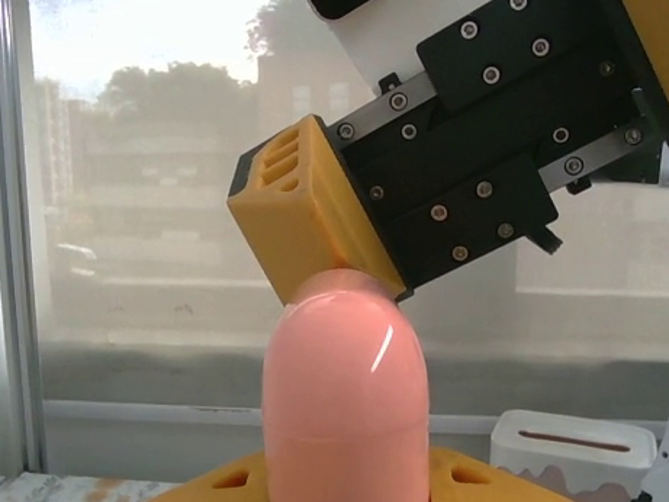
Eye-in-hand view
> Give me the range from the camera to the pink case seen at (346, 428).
About 6.2cm
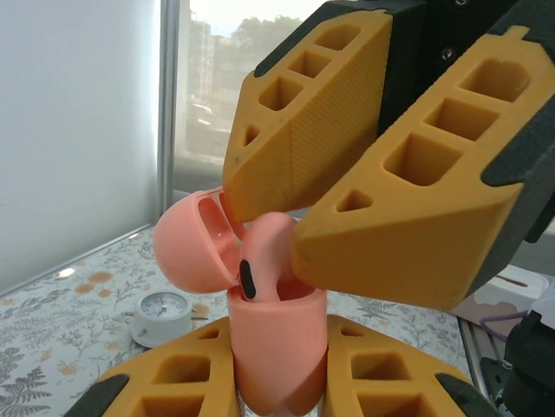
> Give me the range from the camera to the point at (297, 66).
About 9.4cm
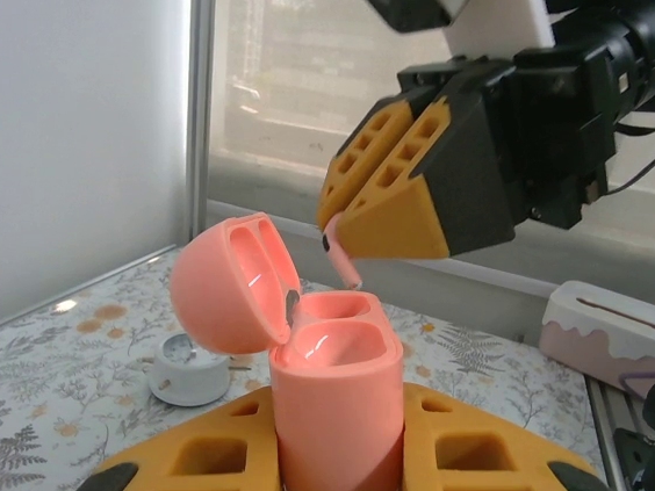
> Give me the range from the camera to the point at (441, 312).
About 85.0cm
